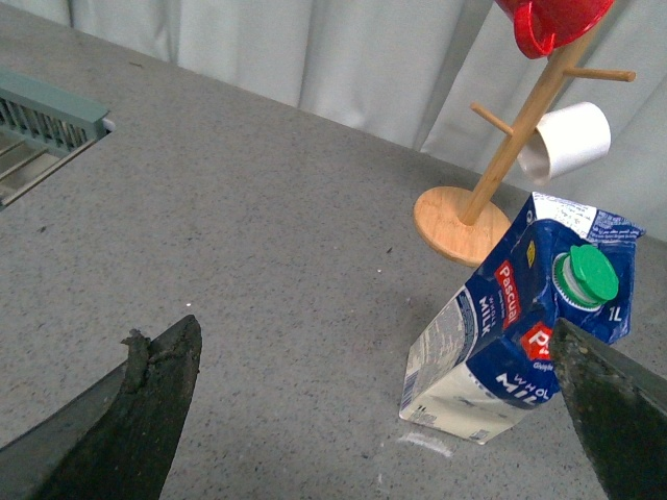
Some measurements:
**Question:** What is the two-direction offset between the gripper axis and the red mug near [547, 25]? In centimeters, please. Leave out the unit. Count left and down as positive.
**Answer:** -15.2, -6.3

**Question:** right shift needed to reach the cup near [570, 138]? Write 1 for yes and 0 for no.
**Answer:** 1

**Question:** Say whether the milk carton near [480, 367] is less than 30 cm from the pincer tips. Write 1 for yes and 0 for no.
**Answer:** 1

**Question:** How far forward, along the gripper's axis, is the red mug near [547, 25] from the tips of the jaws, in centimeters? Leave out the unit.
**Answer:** 27.9

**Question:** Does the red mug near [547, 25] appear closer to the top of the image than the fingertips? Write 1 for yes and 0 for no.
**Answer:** 1

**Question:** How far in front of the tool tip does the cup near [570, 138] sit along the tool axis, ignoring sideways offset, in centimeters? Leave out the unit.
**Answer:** 33.6

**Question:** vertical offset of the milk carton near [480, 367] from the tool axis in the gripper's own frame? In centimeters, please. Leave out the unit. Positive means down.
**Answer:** 11.7

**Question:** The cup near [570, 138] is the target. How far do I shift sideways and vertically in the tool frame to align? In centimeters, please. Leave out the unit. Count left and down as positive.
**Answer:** -22.7, 3.6

